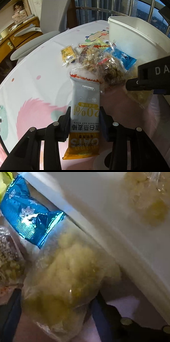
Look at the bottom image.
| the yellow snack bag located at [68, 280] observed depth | 9.9 centimeters |
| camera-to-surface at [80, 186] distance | 13.8 centimeters |
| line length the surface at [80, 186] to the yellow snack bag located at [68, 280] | 9.2 centimeters |
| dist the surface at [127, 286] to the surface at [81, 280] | 5.2 centimeters |
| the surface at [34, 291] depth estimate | 10.2 centimeters |
